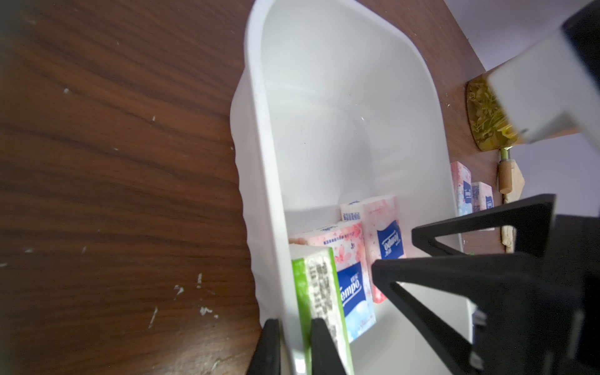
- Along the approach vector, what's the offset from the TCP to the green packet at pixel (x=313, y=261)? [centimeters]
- The green packet at pixel (x=313, y=261): 1.6 cm.
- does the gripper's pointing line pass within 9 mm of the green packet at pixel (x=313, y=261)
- No.
